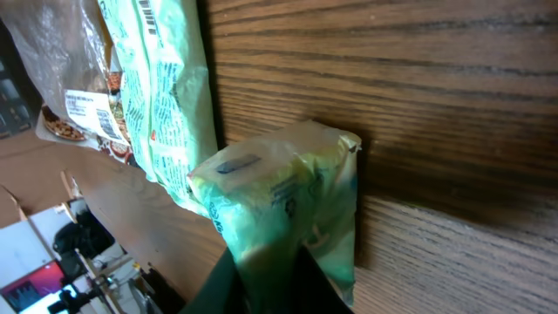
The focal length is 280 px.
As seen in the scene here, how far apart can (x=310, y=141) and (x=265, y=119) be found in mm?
40

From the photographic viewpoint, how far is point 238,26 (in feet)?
0.365

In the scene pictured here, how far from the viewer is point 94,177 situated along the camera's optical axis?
47.5 cm

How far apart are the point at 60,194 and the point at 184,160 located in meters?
0.755

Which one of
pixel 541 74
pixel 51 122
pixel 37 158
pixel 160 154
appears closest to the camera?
pixel 541 74

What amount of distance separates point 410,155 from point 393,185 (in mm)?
13

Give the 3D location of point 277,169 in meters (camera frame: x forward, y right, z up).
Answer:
(0.072, 0.000, -0.004)

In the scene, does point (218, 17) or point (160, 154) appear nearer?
point (218, 17)

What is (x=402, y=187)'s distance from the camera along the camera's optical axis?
0.092m

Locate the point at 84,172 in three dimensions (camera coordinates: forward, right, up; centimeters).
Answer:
(53.5, -36.7, -3.2)

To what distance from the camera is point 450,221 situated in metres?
0.085

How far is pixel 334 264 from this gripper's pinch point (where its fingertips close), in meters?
0.022

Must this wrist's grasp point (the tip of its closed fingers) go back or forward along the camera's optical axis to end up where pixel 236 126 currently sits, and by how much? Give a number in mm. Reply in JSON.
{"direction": "forward", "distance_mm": 44}

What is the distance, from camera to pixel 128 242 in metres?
0.503

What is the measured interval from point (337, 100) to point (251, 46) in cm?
4.2

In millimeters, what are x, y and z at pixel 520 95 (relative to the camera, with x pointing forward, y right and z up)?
(62, 54, 13)

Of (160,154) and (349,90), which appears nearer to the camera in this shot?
(349,90)

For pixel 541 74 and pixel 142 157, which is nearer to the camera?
pixel 541 74

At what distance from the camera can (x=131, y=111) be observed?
0.158m

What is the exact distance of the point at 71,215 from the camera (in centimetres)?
316.4

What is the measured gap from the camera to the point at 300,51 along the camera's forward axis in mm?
97

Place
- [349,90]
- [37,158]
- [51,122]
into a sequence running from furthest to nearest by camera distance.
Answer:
[37,158]
[51,122]
[349,90]

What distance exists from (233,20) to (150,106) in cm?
6.3

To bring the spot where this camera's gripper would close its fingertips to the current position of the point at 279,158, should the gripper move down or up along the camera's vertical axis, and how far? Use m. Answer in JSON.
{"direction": "up", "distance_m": 0.034}

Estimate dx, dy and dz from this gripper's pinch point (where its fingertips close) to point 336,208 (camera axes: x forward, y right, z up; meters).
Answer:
(-0.004, 0.020, 0.018)

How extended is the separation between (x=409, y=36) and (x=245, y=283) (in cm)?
7.6

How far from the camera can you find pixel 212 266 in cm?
24.7
